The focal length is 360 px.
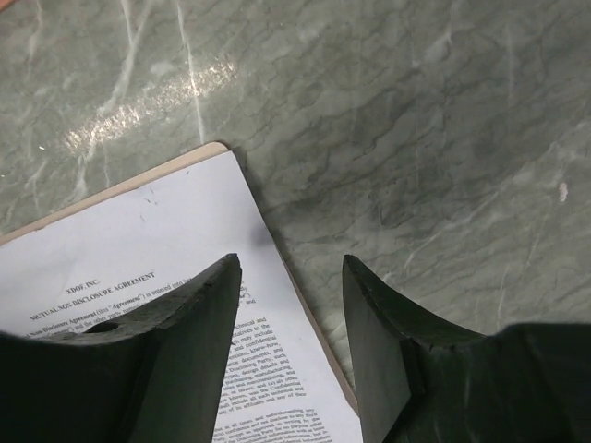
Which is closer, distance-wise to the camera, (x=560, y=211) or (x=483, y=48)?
(x=483, y=48)

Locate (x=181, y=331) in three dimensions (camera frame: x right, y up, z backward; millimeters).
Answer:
(-27, -25, -81)

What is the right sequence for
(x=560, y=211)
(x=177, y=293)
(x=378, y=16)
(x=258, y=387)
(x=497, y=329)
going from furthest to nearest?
(x=258, y=387), (x=497, y=329), (x=560, y=211), (x=378, y=16), (x=177, y=293)

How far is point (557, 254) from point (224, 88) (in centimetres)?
16.7

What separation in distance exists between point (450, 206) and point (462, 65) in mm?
58

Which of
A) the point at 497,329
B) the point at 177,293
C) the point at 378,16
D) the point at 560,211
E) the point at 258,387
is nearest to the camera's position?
the point at 177,293

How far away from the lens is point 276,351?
19.7 cm

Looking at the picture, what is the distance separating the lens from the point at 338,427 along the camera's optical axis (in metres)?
0.221

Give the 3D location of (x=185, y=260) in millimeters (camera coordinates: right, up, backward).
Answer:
(-57, -20, -176)

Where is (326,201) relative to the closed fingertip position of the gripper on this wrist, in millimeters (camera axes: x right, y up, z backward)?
(16, 26, -12)

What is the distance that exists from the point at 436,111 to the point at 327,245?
7.4 cm

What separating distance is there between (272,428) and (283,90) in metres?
0.197

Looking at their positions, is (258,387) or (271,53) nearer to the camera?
(271,53)

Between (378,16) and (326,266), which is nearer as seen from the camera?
(378,16)

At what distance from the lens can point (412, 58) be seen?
137 millimetres

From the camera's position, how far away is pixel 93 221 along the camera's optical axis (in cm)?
16.9

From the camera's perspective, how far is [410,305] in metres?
0.093

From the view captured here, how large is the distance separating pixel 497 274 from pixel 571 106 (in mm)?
79

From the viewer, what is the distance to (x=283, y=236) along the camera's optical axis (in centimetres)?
17.0

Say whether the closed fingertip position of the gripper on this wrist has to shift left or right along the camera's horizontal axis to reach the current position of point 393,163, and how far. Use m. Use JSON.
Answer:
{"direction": "right", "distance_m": 0.044}

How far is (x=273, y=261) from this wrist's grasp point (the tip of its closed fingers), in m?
0.027

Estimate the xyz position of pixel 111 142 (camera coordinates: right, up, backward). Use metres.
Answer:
(-0.082, 0.033, -0.154)

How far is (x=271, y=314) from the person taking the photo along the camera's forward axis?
187 millimetres

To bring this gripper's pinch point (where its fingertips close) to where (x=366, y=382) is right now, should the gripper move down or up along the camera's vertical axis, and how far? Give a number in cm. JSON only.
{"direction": "down", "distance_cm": 2.3}

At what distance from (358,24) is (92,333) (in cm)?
12.9

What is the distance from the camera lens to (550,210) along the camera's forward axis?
0.160 metres

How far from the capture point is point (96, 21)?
0.135 metres
